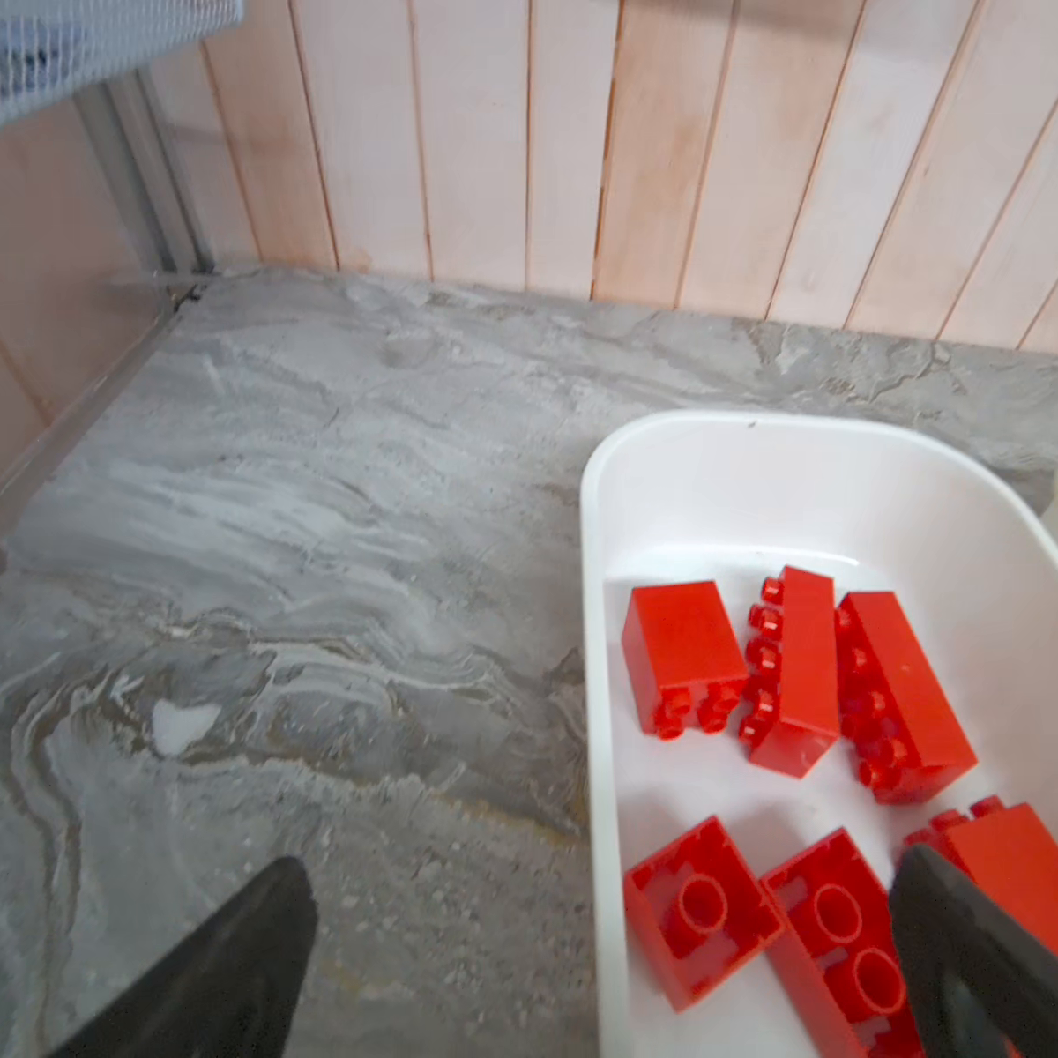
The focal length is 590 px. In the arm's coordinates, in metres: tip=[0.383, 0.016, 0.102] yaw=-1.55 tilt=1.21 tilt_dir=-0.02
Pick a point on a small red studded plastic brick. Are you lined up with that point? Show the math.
Small red studded plastic brick: at (702, 912)
Going straight down, the gripper lands at: (560, 990)
Offset right in the image ≈ 0.036 m
Offset up in the image ≈ 0.014 m
Image right, in the arm's axes = (cos(yaw), sin(yaw)) = (cos(-1.55), sin(-1.55)) = (0.021, -1.000)
Image up, in the arm's axes = (-sin(yaw), cos(yaw)) = (1.000, 0.021)
Move = offset right * image right + offset up * image up = 0.036 * (0.021, -1.000) + 0.014 * (1.000, 0.021) = (0.015, -0.036) m
Goal = tip + move = (0.383, 0.016) + (0.015, -0.036) = (0.398, -0.020) m
Distance to move = sqrt(0.015^2 + (-0.036)^2) = 0.039 m
Lined up (within 0.02 m)? 0.039 >= 0.02, so no
